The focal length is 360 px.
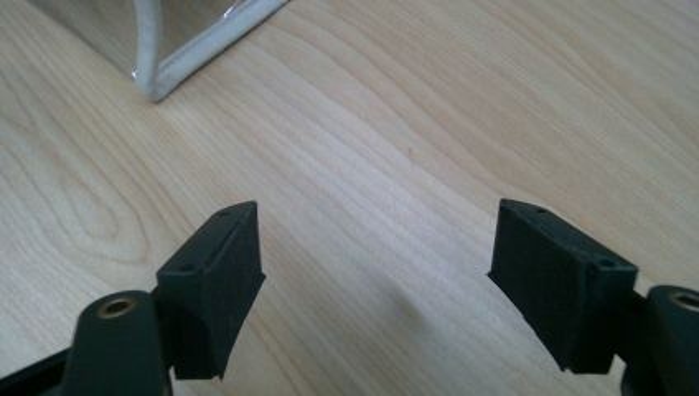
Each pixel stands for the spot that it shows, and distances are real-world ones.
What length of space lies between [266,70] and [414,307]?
120mm

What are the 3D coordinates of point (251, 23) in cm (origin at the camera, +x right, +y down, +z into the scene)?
(-4.6, -8.1, 16.7)

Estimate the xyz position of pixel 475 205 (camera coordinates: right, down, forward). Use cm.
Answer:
(5.4, 0.3, 15.2)

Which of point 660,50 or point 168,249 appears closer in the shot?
point 168,249

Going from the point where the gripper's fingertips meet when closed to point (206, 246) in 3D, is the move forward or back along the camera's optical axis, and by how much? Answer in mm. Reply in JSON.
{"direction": "back", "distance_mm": 40}

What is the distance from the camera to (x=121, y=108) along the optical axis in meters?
0.14

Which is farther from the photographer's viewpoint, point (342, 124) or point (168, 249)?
point (342, 124)

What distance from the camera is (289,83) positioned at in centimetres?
16.2

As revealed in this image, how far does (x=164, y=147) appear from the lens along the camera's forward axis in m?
0.14

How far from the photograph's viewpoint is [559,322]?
0.240 ft

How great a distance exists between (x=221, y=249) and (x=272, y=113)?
95 millimetres

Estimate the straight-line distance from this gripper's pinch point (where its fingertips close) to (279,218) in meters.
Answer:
0.04

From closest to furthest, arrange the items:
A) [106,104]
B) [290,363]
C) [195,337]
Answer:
1. [195,337]
2. [290,363]
3. [106,104]

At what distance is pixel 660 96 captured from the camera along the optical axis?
203 mm

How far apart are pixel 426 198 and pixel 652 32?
209 mm

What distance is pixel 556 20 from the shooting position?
0.22 m

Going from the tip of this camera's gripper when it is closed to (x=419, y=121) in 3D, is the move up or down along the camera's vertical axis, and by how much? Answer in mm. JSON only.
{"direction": "up", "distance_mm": 42}

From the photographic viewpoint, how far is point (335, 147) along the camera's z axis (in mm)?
152

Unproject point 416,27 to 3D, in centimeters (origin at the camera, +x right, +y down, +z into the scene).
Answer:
(3.6, -9.2, 19.2)

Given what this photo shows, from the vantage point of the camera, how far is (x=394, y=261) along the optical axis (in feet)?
0.45

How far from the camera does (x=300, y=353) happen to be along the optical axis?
11.7cm

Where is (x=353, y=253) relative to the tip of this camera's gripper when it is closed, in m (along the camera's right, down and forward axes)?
(-0.007, 0.014, 0.022)

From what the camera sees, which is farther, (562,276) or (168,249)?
(168,249)

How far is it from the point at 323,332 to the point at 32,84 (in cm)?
15.0

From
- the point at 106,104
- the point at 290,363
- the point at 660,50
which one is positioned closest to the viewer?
the point at 290,363

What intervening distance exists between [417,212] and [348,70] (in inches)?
3.02

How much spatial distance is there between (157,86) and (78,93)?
0.105 ft
